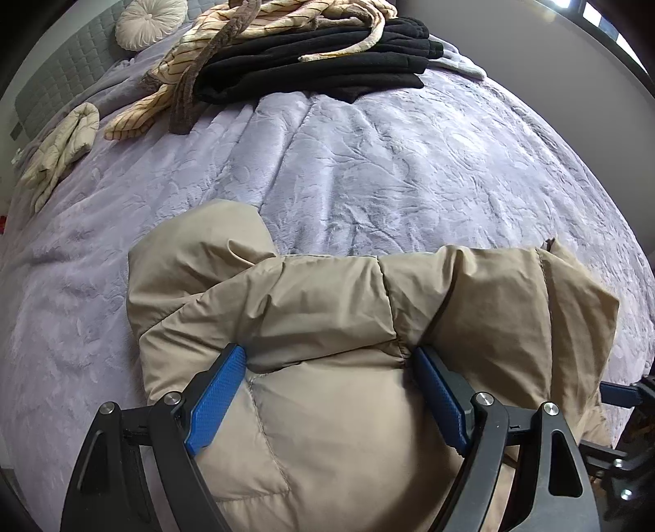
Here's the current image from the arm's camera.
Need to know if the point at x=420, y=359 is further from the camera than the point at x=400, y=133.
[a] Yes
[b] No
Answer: [b] No
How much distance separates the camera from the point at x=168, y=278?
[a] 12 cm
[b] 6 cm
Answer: [a] 12 cm
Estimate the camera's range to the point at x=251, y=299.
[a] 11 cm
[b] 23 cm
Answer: [a] 11 cm
